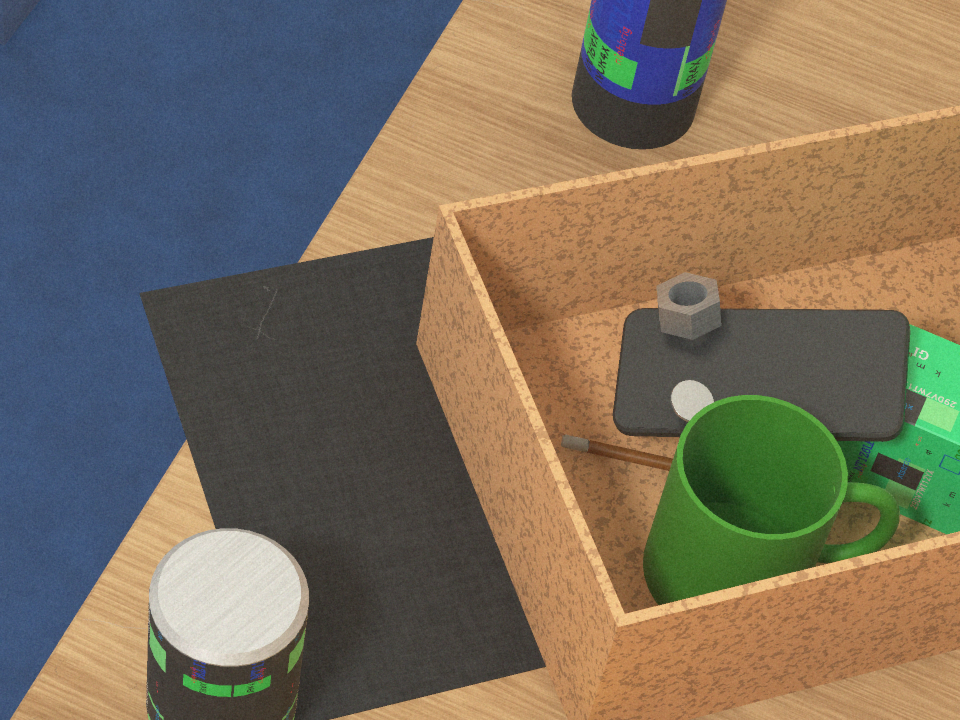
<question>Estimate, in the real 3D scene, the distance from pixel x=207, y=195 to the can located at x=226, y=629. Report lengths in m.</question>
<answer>1.49 m</answer>
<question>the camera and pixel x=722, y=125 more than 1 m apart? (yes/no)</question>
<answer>yes</answer>
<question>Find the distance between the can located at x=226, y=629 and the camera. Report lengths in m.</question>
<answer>1.16 m</answer>
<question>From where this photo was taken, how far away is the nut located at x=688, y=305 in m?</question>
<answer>1.36 m</answer>
